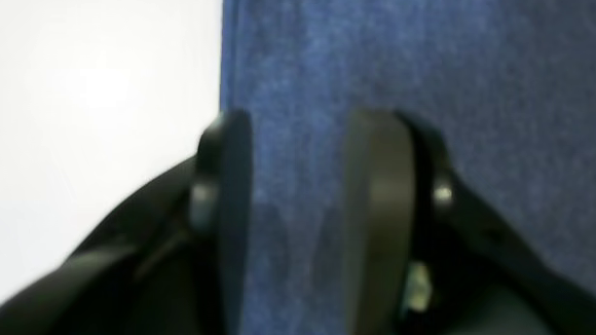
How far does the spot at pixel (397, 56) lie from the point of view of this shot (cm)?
About 17 centimeters.
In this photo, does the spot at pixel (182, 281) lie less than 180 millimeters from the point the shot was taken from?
yes
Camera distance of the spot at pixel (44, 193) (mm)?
The camera is 169 millimeters from the spot at pixel (44, 193).
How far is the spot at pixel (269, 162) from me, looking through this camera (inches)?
7 inches, roughly.
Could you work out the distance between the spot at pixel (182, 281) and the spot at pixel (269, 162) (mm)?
Looks like 77 millimeters.
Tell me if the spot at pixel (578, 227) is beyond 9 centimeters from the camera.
yes
